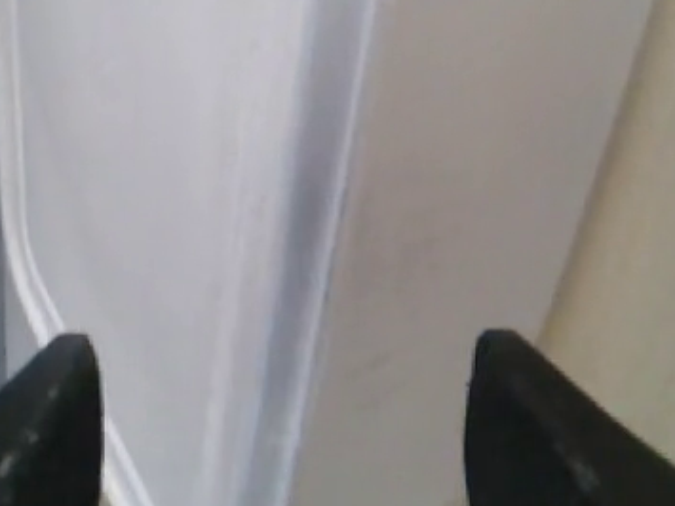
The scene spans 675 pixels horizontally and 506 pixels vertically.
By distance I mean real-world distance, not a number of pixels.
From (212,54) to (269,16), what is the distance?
1.9 centimetres

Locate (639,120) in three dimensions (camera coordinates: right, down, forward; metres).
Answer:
(0.045, -0.020, 0.142)

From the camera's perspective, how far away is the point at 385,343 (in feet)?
0.451

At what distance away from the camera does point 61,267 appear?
8.50 inches

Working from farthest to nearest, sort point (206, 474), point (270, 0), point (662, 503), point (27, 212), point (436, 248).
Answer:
point (27, 212) > point (206, 474) > point (436, 248) > point (270, 0) > point (662, 503)

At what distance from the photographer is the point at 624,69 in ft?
0.460

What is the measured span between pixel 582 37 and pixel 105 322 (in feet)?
0.372

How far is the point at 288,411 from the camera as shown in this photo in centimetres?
13.3

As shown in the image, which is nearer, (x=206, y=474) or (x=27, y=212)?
(x=206, y=474)

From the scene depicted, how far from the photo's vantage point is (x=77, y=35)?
0.568 feet

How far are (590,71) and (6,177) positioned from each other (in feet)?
0.519

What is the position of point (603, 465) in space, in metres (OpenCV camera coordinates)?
(0.024, 0.019, 0.089)

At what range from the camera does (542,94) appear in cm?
13.0

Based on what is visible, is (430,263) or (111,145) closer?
(430,263)

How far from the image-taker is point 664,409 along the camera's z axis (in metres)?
0.153

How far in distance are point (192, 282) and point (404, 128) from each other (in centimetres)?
4.9

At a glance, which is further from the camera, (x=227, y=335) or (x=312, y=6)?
(x=227, y=335)

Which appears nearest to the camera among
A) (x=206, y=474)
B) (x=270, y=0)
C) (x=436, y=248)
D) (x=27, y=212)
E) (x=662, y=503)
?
(x=662, y=503)

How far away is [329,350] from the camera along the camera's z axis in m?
0.129

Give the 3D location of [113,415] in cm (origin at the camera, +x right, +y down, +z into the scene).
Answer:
(-4.8, 3.4, 20.2)

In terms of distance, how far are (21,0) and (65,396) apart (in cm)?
12.9

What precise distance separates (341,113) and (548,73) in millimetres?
37

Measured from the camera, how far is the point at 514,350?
113 millimetres
